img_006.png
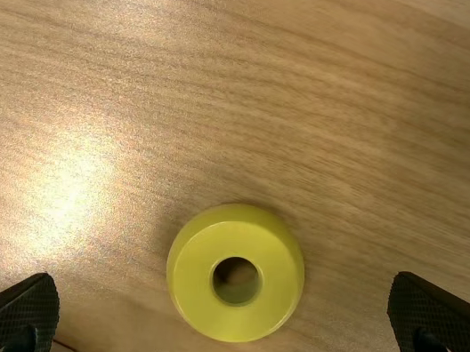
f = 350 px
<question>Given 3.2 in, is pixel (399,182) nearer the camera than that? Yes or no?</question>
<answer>no</answer>
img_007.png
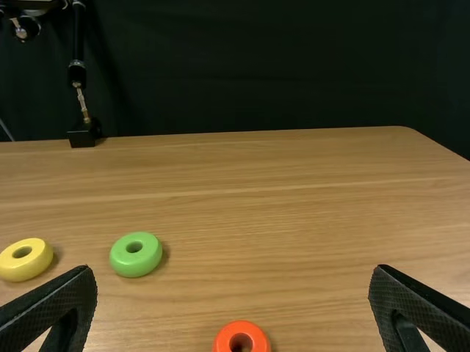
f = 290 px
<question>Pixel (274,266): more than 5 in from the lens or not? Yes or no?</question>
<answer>yes</answer>
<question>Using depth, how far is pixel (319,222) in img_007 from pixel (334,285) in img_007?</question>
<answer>Estimated: 3.8 in.</answer>
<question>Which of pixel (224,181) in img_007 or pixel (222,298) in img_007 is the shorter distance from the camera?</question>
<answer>Going with pixel (222,298) in img_007.</answer>
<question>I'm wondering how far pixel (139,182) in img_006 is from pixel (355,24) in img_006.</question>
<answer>approx 4.0 in</answer>
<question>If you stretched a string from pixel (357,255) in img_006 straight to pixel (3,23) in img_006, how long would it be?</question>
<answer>Somewhere around 6.5 in.</answer>
